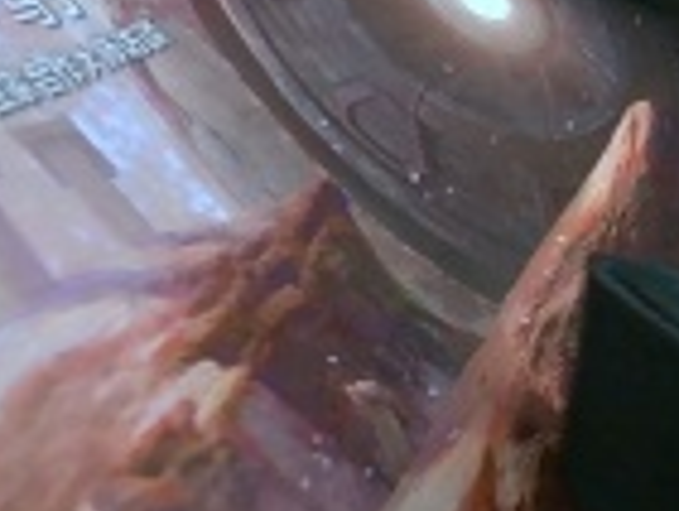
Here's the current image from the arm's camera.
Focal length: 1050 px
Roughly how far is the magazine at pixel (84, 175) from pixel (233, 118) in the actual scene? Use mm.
20
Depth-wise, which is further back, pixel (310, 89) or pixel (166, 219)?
pixel (310, 89)
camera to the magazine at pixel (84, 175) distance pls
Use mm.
84
